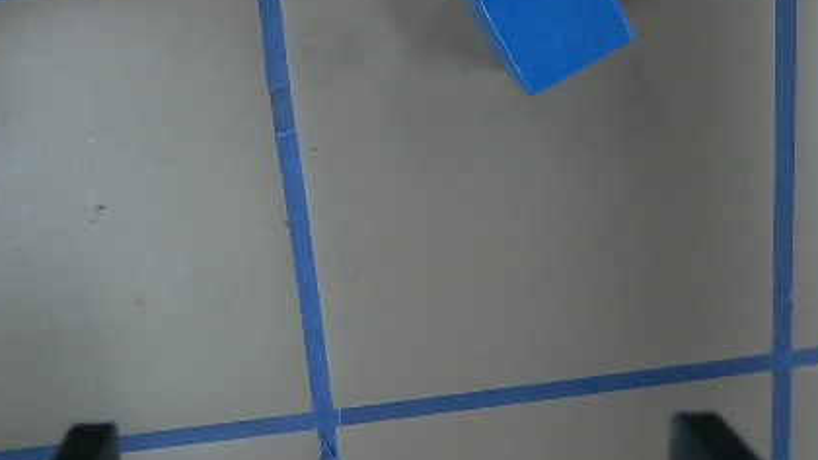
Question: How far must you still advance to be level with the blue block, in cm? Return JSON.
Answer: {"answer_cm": 21.5}

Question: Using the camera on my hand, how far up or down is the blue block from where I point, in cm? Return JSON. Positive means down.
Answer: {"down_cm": -7.7}

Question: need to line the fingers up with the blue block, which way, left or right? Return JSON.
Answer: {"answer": "right"}

